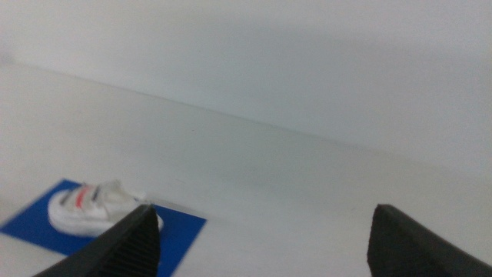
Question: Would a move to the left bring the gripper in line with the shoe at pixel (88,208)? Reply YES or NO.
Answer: YES

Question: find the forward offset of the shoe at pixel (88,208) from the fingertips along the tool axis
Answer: 20.4 centimeters more.

